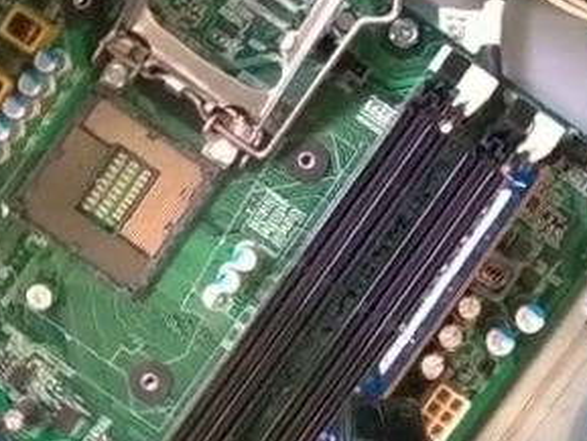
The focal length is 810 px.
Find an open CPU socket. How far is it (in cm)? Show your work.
Pixel: (112, 187)
Edges: (57, 148), (178, 234)
Size in pixels = √((178 - 57)² + (234 - 148)²) = 148 px
True size ≈ 4.0 cm
Distance = focal length · true size / size in pixels = 810 · 4.0 / 148 = 21.9 cm
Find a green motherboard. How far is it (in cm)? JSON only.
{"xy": [183, 289], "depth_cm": 22.0}
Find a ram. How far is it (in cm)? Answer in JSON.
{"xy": [474, 246], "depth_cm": 20.7}
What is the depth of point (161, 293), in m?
0.22
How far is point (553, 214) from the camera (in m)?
0.22
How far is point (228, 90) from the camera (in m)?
0.21
